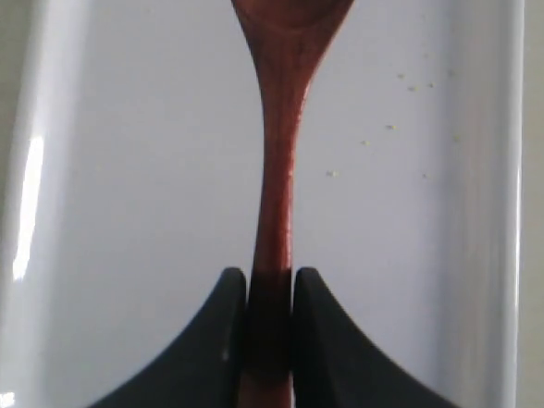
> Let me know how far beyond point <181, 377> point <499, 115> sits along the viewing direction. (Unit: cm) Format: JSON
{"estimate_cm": 10.9}
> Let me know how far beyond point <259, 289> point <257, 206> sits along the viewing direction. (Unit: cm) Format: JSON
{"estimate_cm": 7.7}
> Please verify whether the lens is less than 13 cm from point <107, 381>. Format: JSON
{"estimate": false}
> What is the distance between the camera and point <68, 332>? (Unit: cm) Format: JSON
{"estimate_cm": 18.4}
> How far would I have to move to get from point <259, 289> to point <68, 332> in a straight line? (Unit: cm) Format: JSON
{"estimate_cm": 11.3}
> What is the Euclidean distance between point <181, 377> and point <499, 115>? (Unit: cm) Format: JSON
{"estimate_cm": 16.2}
